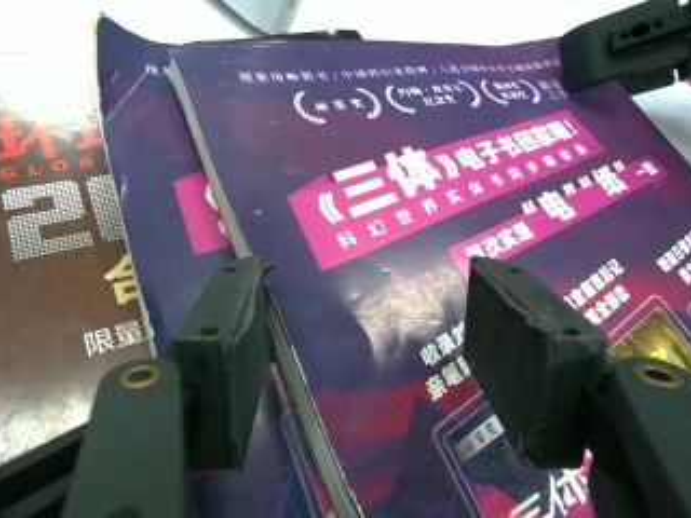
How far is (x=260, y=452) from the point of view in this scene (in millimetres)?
90

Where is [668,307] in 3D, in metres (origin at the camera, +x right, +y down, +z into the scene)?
(0.091, 0.014, 0.134)

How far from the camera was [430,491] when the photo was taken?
0.304 ft

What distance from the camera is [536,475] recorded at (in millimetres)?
91

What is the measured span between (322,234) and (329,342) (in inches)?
1.14

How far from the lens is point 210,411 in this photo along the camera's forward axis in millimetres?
65

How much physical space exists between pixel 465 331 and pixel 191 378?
57mm

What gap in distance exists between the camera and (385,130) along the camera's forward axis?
0.146 m

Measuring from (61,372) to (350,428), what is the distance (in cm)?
6.4

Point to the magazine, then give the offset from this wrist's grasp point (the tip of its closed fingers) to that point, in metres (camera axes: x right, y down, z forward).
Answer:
[476,203], offset (0.033, -0.023, 0.028)

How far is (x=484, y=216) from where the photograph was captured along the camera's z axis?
139 mm

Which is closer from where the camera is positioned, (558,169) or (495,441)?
(495,441)

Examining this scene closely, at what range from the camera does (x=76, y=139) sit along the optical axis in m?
0.132

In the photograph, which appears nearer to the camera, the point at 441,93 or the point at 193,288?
the point at 193,288

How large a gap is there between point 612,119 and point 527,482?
0.161 m

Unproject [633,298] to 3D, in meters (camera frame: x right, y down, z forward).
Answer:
(0.079, 0.011, 0.131)

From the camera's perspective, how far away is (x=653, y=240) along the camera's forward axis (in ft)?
0.521
